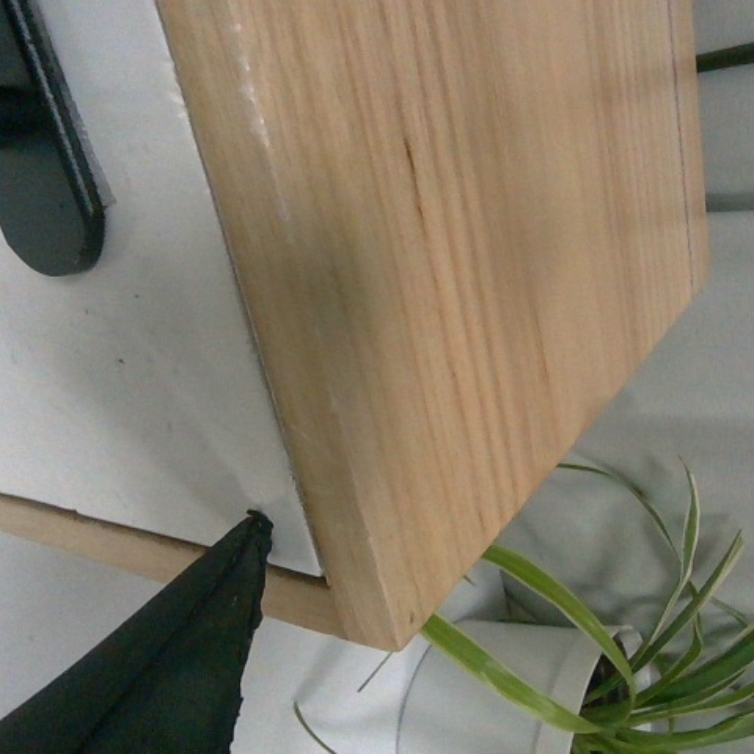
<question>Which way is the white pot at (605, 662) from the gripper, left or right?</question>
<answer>right</answer>
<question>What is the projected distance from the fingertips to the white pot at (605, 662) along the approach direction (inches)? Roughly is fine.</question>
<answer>7</answer>
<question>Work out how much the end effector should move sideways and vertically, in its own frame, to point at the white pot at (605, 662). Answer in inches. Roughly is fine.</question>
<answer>4 right, then 11 down</answer>
